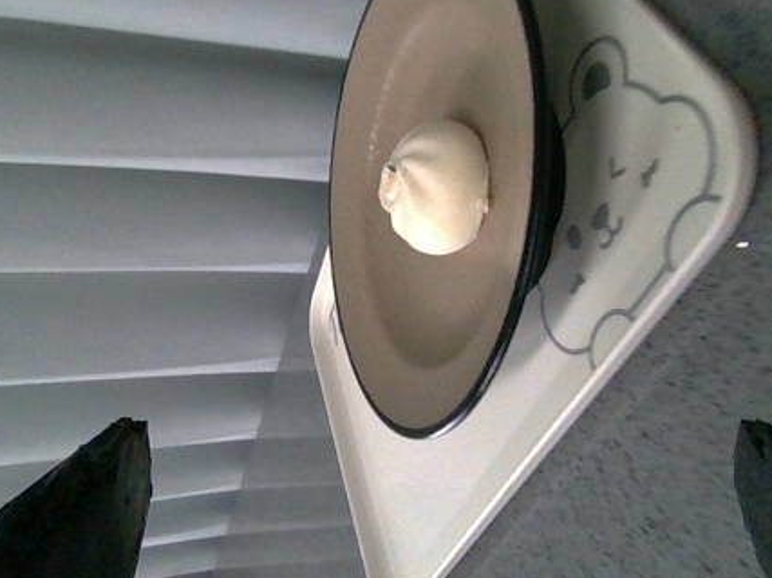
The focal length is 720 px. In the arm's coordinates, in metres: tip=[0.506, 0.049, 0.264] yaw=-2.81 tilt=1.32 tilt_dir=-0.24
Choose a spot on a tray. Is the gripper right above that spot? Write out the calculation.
Tray: at (393, 542)
Going straight down, the gripper lands: right of the picture
Offset right in the picture ≈ -0.338 m
Offset up in the picture ≈ -0.133 m
Picture right, in the arm's axes = (cos(yaw), sin(yaw)) = (cos(-2.81), sin(-2.81)) = (-0.946, -0.326)
Picture up, in the arm's axes = (-sin(yaw), cos(yaw)) = (0.326, -0.946)
Move = offset right * picture right + offset up * picture up = -0.338 * (-0.946, -0.326) + (-0.133) * (0.326, -0.946) = (0.276, 0.236) m
Goal = tip + move = (0.506, 0.049) + (0.276, 0.236) = (0.782, 0.285) m
Length of the move = sqrt(0.276^2 + 0.236^2) = 0.363 m
Lined up (within 0.02 m)? 0.363 >= 0.02, so no
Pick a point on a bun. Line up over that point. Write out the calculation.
Bun: at (438, 186)
Going straight down, the gripper lands: right of the picture
Offset right in the picture ≈ -0.186 m
Offset up in the picture ≈ 0.068 m
Picture right, in the arm's axes = (cos(yaw), sin(yaw)) = (cos(-2.81), sin(-2.81)) = (-0.946, -0.326)
Picture up, in the arm's axes = (-sin(yaw), cos(yaw)) = (0.326, -0.946)
Move = offset right * picture right + offset up * picture up = -0.186 * (-0.946, -0.326) + 0.068 * (0.326, -0.946) = (0.198, -0.004) m
Goal = tip + move = (0.506, 0.049) + (0.198, -0.004) = (0.704, 0.045) m
Length of the move = sqrt(0.198^2 + (-0.004)^2) = 0.198 m
Lined up before moving (within 0.02 m)? 0.198 >= 0.02, so no
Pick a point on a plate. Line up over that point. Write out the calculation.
Plate: at (400, 324)
Going straight down, the gripper lands: right of the picture
Offset right in the picture ≈ -0.258 m
Offset up in the picture ≈ 0.007 m
Picture right, in the arm's axes = (cos(yaw), sin(yaw)) = (cos(-2.81), sin(-2.81)) = (-0.946, -0.326)
Picture up, in the arm's axes = (-sin(yaw), cos(yaw)) = (0.326, -0.946)
Move = offset right * picture right + offset up * picture up = -0.258 * (-0.946, -0.326) + 0.007 * (0.326, -0.946) = (0.246, 0.077) m
Goal = tip + move = (0.506, 0.049) + (0.246, 0.077) = (0.752, 0.126) m
Length of the move = sqrt(0.246^2 + 0.077^2) = 0.258 m
Lined up before moving (within 0.02 m)? 0.258 >= 0.02, so no
